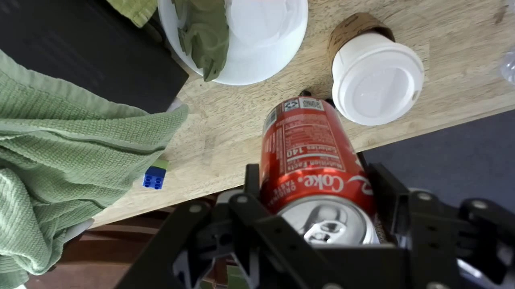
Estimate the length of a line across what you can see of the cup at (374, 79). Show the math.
Real size ≈ 12.6 cm
Edges: (330, 39), (408, 110)
Apparent size = √((408 - 330)² + (110 - 39)²) = 105 px
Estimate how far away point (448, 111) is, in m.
0.470
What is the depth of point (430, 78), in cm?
42.8
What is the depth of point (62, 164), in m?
0.219
